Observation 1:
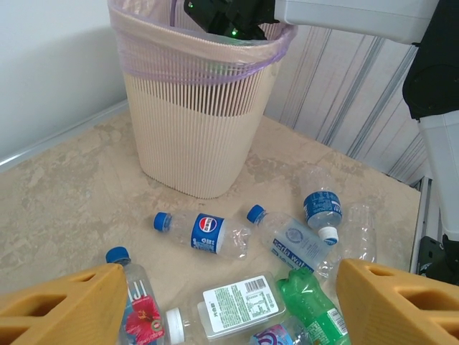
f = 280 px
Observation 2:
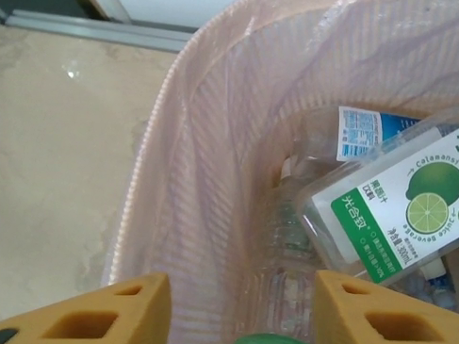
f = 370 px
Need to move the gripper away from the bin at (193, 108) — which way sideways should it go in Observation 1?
right
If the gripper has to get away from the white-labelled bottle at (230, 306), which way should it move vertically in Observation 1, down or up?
up
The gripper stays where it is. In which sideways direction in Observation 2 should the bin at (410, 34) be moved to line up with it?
left
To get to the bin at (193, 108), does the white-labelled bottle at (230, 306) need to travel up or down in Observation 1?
up
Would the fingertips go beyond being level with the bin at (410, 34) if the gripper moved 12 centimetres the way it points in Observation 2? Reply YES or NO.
NO
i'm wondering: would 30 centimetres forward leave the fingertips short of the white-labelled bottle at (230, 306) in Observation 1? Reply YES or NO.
NO
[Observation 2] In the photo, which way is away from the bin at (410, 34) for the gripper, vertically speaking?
down
